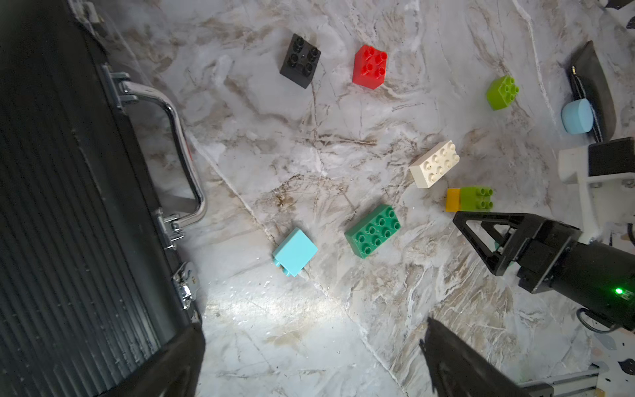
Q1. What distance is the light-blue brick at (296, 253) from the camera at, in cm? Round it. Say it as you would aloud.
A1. twenty-four centimetres

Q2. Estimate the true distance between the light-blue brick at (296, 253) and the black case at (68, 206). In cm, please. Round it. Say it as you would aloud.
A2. seventeen centimetres

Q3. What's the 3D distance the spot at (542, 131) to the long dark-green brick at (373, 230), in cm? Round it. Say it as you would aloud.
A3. forty-one centimetres

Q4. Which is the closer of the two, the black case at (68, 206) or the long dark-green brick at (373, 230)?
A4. the black case

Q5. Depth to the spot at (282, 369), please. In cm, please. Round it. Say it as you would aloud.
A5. twenty-six centimetres

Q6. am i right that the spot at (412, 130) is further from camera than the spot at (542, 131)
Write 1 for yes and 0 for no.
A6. 0

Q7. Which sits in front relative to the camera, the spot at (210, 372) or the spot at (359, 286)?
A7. the spot at (210, 372)

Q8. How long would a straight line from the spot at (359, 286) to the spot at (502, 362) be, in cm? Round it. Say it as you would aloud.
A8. thirty-five centimetres

